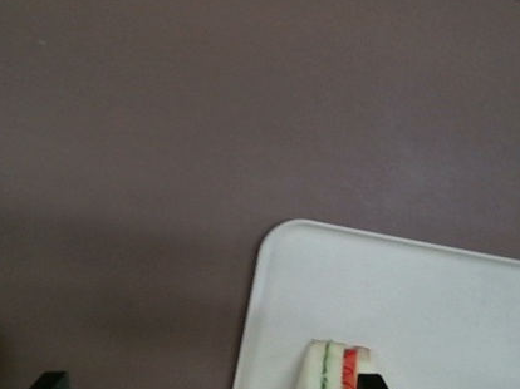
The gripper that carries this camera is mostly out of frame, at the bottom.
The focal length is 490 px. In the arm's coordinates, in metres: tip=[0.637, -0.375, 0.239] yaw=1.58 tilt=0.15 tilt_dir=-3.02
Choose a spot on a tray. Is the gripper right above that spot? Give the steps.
Tray: pixel (476, 330)
Where the gripper would land: (242, 283)
Error right in the picture ≈ 0.191 m
Error up in the picture ≈ -0.041 m
Picture right, in the arm's axes = (cos(yaw), sin(yaw)) = (cos(1.58), sin(1.58)) = (-0.009, 1.000)
Picture up, in the arm's axes = (-sin(yaw), cos(yaw)) = (-1.000, -0.009)
Move = error right × picture right + error up × picture up = 0.191 × (-0.009, 1.000) + (-0.041) × (-1.000, -0.009) = (0.039, 0.191) m
Target = tip + move = (0.637, -0.375) + (0.039, 0.191) = (0.676, -0.184) m
Distance to move = √(0.039² + 0.191²) = 0.195 m
Lined up (within 0.02 m)? 0.195 ≥ 0.02, so no
